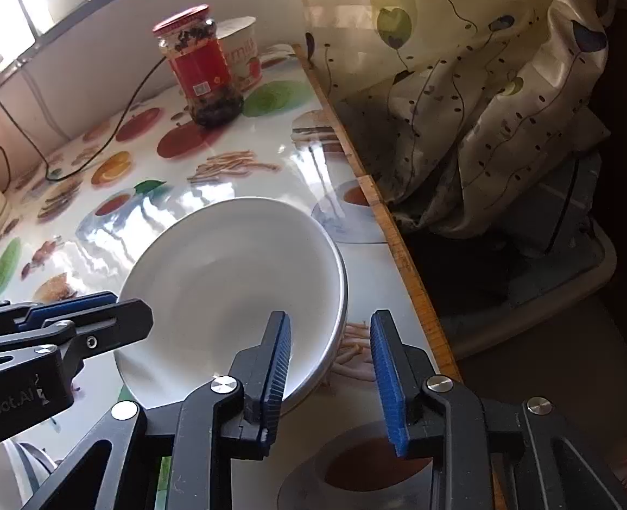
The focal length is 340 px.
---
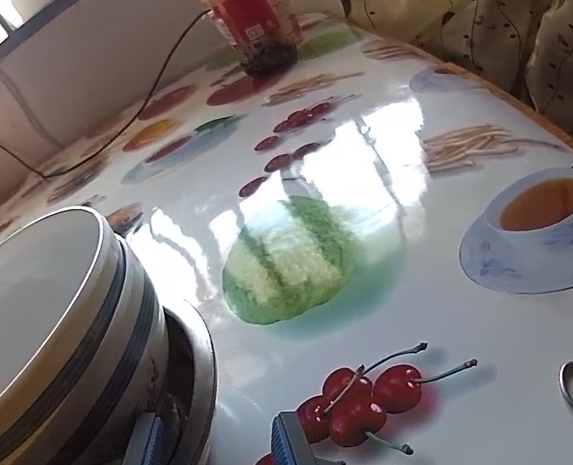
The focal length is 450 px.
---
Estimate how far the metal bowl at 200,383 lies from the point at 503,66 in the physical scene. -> about 19.3 in
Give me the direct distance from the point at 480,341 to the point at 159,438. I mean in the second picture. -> about 4.3 in
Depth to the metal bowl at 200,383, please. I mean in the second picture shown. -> about 4.9 in
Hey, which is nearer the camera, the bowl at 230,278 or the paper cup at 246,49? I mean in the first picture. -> the bowl
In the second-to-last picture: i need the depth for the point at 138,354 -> about 5.3 in
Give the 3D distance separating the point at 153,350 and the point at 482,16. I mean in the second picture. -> about 20.1 in
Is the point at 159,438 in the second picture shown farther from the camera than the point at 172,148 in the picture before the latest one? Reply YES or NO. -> NO
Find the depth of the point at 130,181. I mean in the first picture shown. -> about 12.9 in
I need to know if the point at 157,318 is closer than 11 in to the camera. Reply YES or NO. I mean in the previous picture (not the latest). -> YES
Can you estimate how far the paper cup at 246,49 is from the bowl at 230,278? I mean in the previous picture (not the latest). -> about 13.0 in
